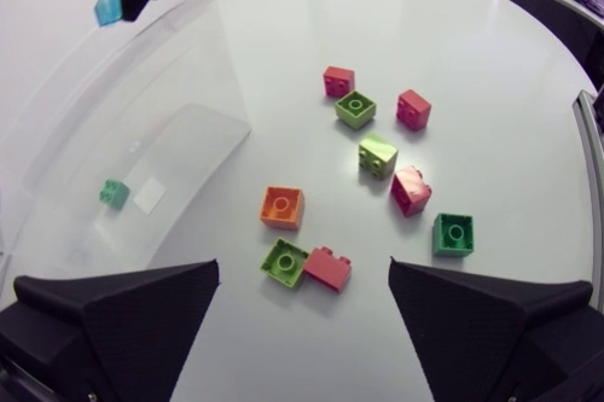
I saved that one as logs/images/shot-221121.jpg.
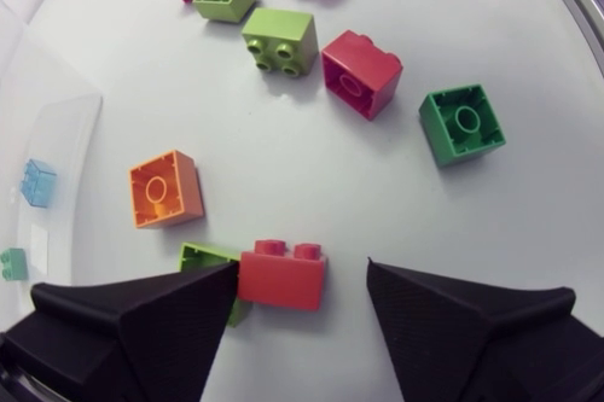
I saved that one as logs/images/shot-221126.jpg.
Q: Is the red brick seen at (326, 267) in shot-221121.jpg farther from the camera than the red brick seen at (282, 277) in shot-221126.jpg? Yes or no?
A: Yes.
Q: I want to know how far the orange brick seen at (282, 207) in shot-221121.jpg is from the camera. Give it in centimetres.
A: 24 centimetres.
